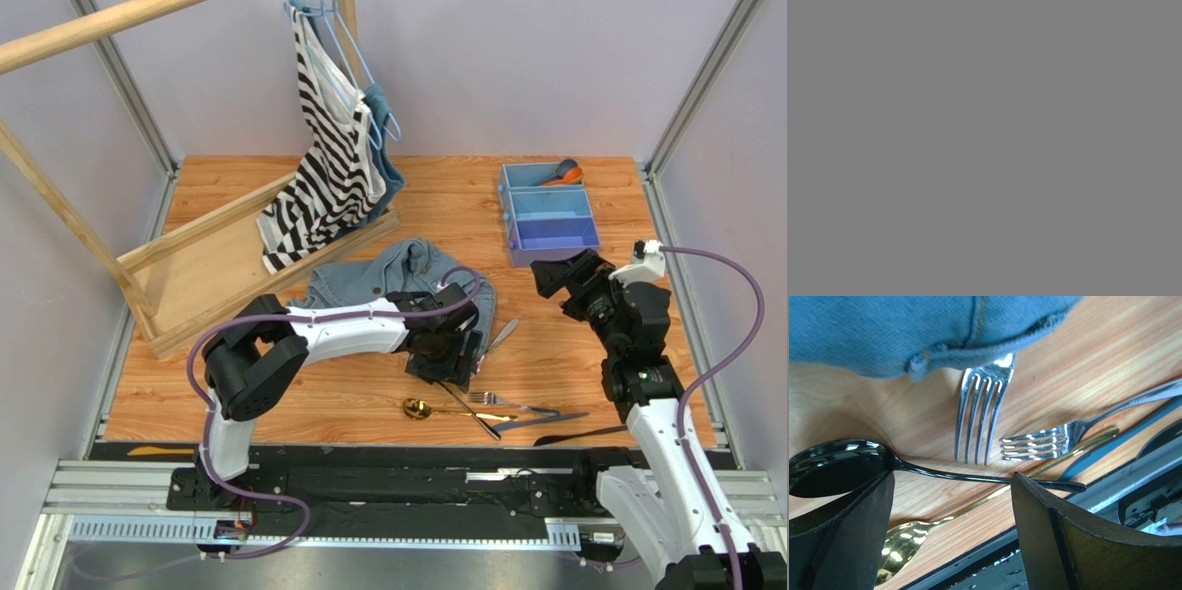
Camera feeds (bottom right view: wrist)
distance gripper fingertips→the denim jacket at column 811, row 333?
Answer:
Approximately 10.2 centimetres
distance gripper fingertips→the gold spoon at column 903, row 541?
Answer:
Approximately 6.9 centimetres
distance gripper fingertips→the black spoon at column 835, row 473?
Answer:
Approximately 6.1 centimetres
